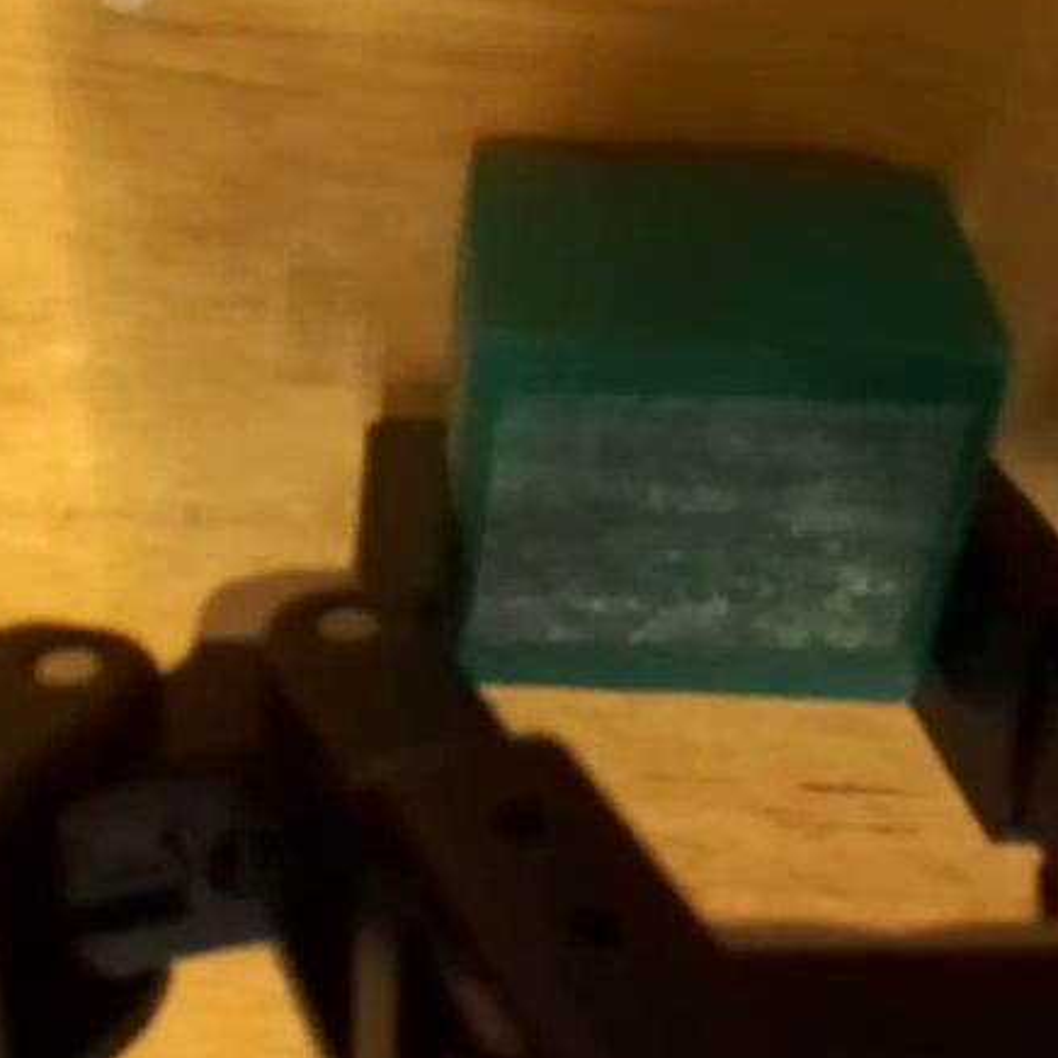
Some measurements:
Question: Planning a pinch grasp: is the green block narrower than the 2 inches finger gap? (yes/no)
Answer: Yes.

